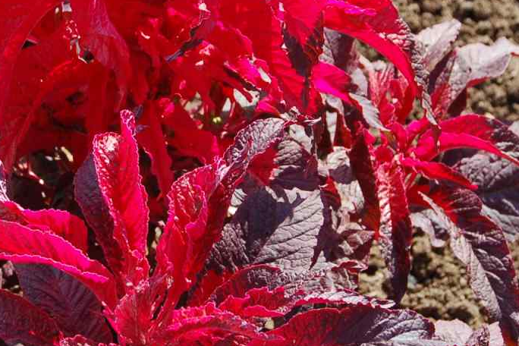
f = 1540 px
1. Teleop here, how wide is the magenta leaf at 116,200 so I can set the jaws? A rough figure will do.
4 cm.
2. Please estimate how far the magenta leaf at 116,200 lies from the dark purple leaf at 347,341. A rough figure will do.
16 cm.
